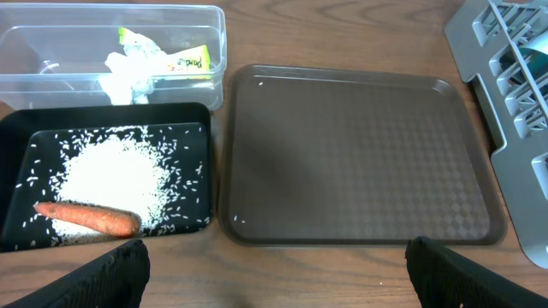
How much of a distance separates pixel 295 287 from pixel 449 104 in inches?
16.18

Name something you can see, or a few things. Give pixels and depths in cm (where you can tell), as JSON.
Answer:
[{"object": "yellow-green wrapper", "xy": [185, 59], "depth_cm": 46.0}, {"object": "shallow black tray", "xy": [208, 171], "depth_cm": 39.5}, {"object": "dark brown serving tray", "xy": [351, 154], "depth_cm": 43.1}, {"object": "clear plastic tub", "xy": [51, 85]}, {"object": "table", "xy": [214, 274], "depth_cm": 34.3}]

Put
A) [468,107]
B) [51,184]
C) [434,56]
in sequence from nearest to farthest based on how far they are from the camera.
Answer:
[51,184]
[468,107]
[434,56]

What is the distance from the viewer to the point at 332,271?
0.357 meters

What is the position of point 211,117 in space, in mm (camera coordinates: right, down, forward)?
(-101, -57, 436)

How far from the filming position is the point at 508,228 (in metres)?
0.402

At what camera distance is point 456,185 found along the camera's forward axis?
42.5 cm

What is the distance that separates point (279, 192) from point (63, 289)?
0.338m

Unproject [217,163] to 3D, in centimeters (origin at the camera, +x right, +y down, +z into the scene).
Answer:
(-8.5, 1.4, 40.3)

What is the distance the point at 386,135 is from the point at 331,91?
11.8 centimetres

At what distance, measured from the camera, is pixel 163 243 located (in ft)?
1.153

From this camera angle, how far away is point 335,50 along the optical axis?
20.72 inches

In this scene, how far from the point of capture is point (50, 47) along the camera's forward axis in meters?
0.433

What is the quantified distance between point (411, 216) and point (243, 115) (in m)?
0.293

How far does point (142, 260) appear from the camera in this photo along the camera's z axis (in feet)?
0.304

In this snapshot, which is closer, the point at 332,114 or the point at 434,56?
the point at 332,114

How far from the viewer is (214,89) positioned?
1.290 ft

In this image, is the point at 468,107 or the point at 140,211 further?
the point at 468,107
